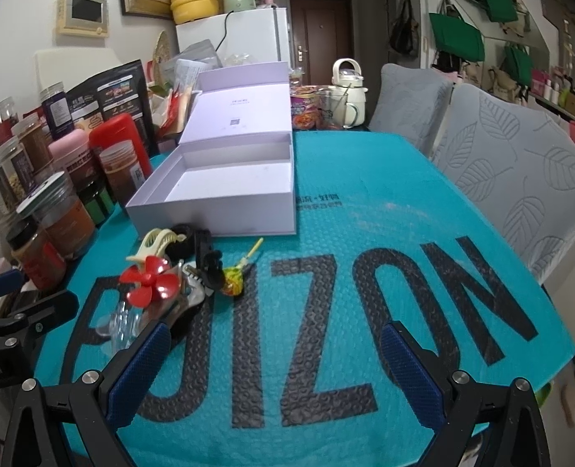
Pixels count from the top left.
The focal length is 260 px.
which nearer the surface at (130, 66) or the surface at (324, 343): the surface at (324, 343)
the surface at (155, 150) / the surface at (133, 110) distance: 11.9 cm
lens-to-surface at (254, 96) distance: 52.0 cm
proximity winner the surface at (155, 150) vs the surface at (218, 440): the surface at (218, 440)
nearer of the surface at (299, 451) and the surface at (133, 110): the surface at (299, 451)
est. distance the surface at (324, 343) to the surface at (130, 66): 65.3 cm
